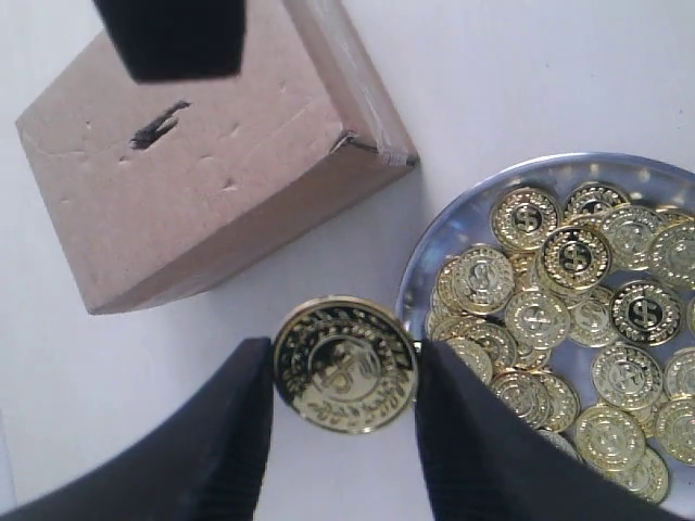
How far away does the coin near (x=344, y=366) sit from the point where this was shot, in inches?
4.8
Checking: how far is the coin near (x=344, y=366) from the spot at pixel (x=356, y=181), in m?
0.176
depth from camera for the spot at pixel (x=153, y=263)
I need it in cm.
28.6
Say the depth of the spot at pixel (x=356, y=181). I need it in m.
0.289
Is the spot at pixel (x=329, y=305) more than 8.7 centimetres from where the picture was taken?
Yes.
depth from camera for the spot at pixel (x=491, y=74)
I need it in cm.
30.6
